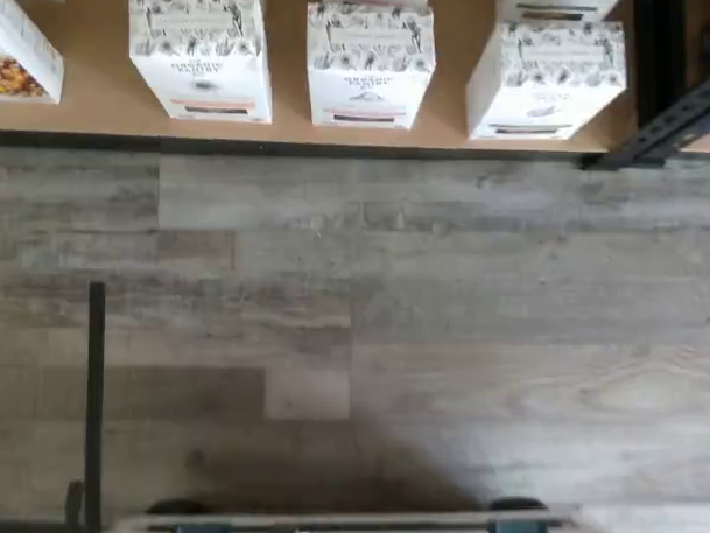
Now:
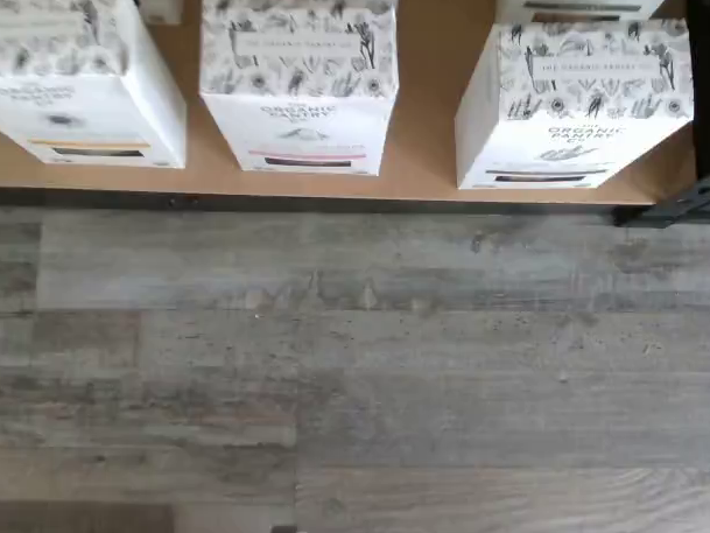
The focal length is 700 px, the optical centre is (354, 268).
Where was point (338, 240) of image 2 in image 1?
[378, 180]
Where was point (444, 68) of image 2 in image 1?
[459, 52]
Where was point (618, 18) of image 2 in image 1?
[581, 16]
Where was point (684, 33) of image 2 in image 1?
[620, 31]
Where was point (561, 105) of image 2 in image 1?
[540, 77]
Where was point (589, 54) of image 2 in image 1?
[558, 44]
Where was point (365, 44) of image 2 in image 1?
[414, 37]
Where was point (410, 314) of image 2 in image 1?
[431, 234]
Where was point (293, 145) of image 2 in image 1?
[358, 105]
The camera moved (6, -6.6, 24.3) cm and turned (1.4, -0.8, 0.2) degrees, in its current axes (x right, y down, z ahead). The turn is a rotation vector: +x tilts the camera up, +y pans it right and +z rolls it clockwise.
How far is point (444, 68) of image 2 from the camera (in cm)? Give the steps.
Match in image 1: (459, 52)
Lens distortion: small
Corrected for the turn = (459, 52) rotated by (-1.4, 0.8, -0.2) degrees = (467, 70)
Shift in x = 467 − 444 = 23 px
Pixels from centre = 467 − 354 = 113 px
Depth = (focal length × move right − pixels from centre × move ahead) / shift = (700 × 6 − 113 × 24.3) / 23 = (4200 − 2745.9) / 23 = 1454.1 / 23 = 63.2 cm
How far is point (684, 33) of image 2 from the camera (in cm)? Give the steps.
Match in image 1: (620, 31)
Lens distortion: small
Corrected for the turn = (620, 31) rotated by (-1.4, 0.8, -0.2) degrees = (628, 48)
Shift in x = 628 − 684 = -56 px
Pixels from centre = 628 − 354 = 274 px
Depth = (focal length × move right − pixels from centre × move ahead) / shift = (700 × 6 − 274 × 24.3) / (-56) = (4200 − 6658.2) / (-56) = -2458.2 / (-56) = 43.9 cm
